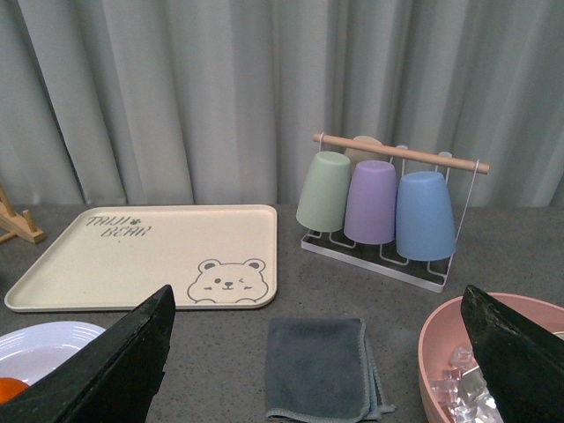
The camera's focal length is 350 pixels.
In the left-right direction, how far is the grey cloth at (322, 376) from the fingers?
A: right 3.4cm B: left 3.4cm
A
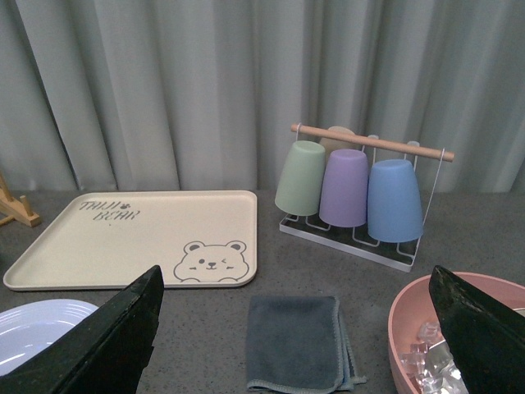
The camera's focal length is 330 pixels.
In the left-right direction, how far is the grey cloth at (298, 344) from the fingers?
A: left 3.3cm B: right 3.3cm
B
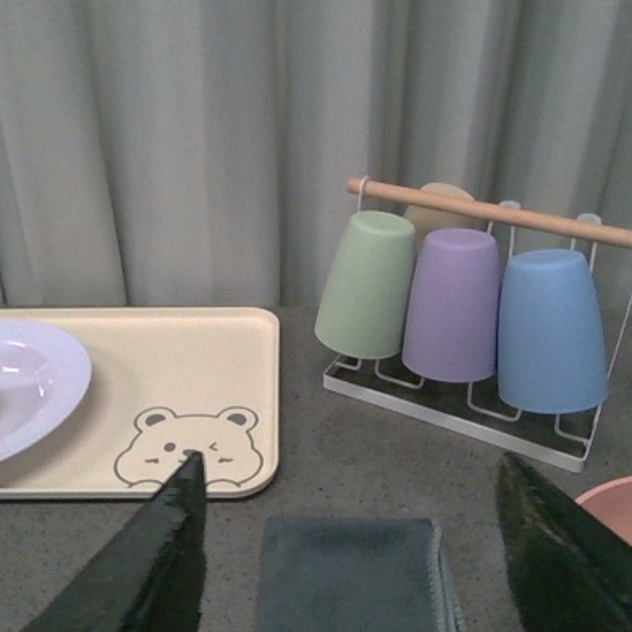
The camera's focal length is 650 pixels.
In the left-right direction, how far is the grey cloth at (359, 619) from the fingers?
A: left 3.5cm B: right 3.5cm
B
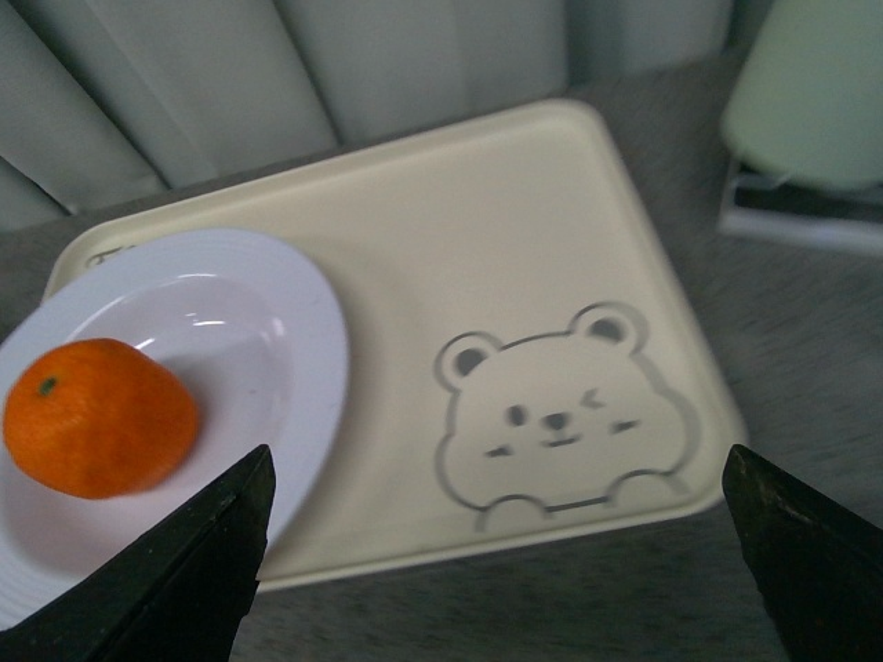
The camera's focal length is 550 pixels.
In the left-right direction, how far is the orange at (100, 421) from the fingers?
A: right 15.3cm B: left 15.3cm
B
